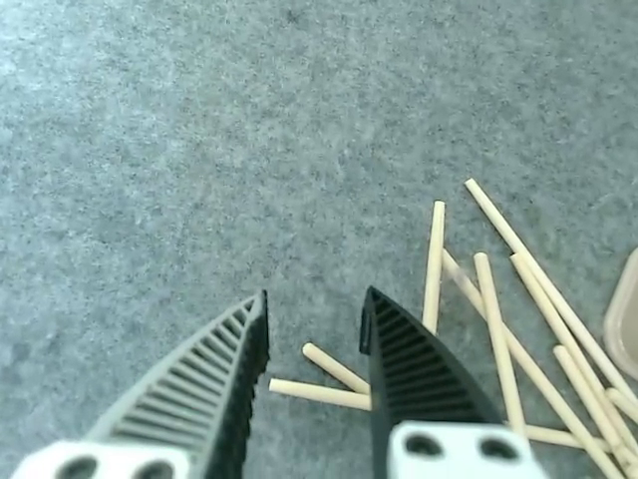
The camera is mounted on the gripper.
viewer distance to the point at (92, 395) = 171 millimeters
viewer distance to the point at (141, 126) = 201 millimeters
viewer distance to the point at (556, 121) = 226 millimeters
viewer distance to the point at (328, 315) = 188 millimeters
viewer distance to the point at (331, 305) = 189 millimeters
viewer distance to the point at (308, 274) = 191 millimeters
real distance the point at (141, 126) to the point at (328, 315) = 118 millimeters
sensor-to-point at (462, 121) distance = 218 millimeters
